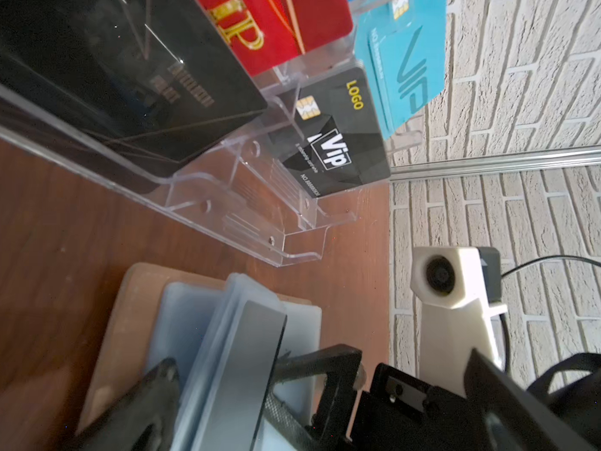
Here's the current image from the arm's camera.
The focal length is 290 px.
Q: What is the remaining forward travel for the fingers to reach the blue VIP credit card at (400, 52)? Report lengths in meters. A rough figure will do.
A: Approximately 0.10 meters.
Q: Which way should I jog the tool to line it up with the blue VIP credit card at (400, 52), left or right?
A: Pretty sure it's right.
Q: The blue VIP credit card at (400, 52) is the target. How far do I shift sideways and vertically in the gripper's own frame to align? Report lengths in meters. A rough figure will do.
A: You'd move 0.04 meters to the right and 0.09 meters up.
